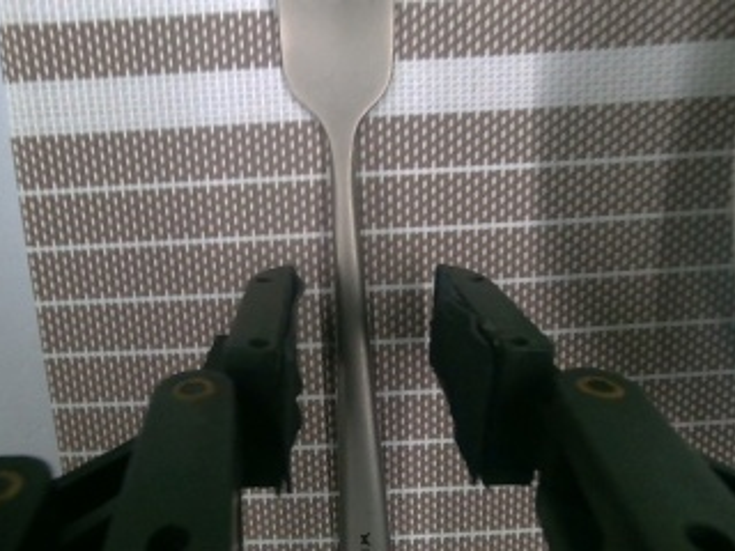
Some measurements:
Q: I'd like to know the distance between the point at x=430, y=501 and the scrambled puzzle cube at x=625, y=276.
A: Can't see any scrambled puzzle cube.
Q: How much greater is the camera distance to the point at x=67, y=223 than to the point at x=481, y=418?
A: 0.030 m.
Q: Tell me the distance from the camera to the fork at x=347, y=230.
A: 0.111 m.
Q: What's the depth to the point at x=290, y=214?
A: 0.111 m.
